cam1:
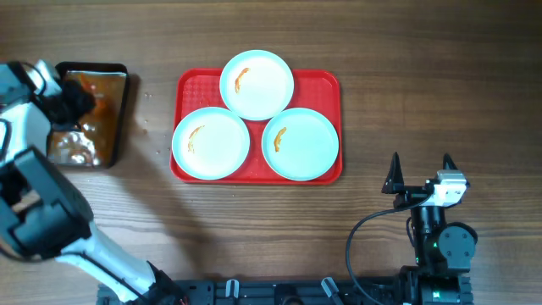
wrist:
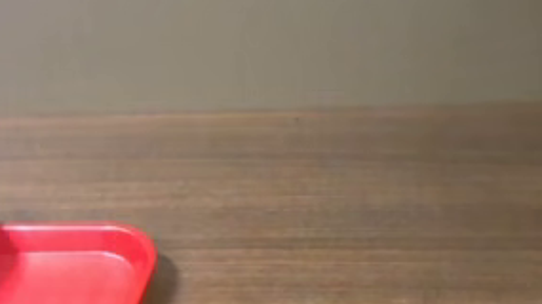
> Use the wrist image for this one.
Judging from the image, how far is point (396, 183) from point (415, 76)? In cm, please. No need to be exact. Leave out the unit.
15
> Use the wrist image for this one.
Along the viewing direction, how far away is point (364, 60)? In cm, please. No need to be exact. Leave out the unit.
59
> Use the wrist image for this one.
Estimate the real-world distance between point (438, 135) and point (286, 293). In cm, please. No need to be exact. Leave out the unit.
25
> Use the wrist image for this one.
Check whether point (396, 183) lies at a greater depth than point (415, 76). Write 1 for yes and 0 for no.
0
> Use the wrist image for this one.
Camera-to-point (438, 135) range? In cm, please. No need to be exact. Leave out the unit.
56
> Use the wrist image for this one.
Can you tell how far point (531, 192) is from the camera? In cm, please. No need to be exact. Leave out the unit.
46
